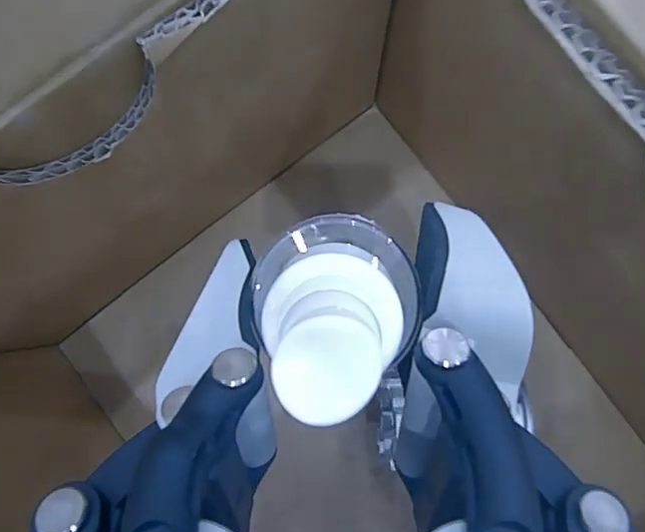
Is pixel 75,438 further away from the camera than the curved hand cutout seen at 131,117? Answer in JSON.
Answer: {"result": true}
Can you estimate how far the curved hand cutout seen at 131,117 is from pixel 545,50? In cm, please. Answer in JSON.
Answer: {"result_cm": 12}
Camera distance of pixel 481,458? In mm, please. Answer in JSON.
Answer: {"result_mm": 76}
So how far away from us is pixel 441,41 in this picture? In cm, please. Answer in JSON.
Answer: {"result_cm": 17}
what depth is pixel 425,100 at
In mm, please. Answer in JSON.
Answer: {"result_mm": 213}
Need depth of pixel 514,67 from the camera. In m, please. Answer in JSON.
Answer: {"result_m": 0.14}
